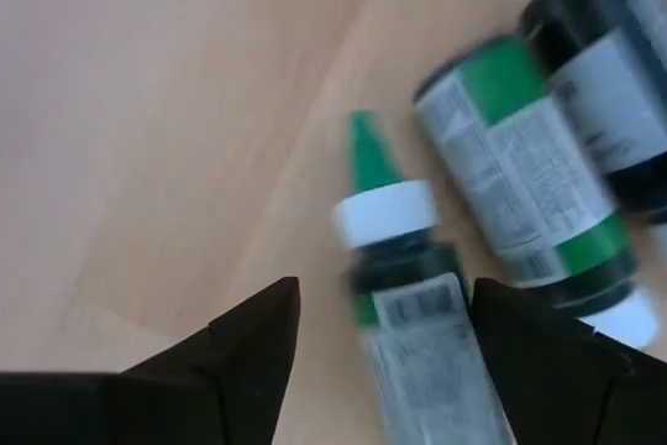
Prompt: my fingertips and the white cap seen at (387, 211): how far apart (inches)? Reply in plain English.
Response: 1 inch from the fingertips.

Prompt: Tell me if the tool tip is pointed at the green nozzle seen at (376, 173) with no more than 0.54 inches of miss. True or false?
Response: False.

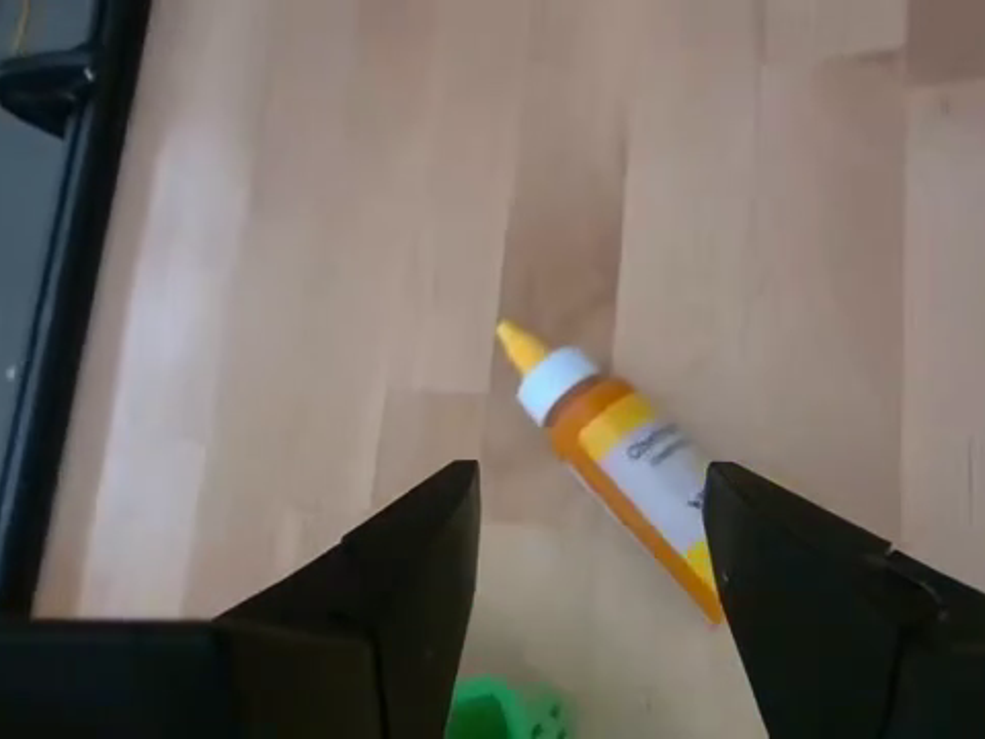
Prompt: my fingertips and the white cap seen at (567, 368): how far apart (inches)? Reply in plain English.
Response: 4 inches from the fingertips.

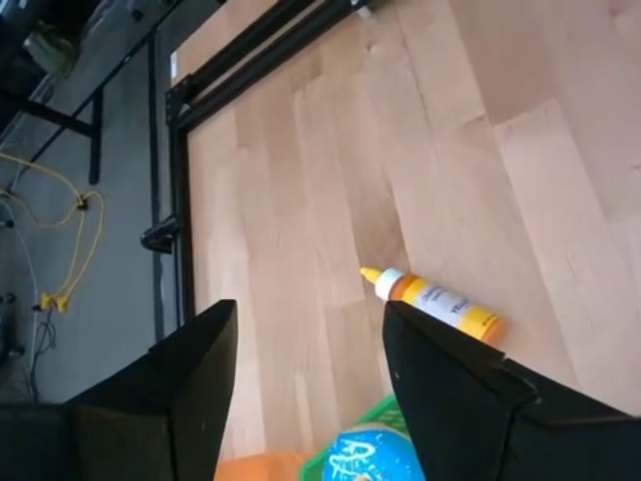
Prompt: my fingertips and the white cap seen at (391, 274): how far apart (inches)? Reply in plain English.
Response: 10 inches from the fingertips.

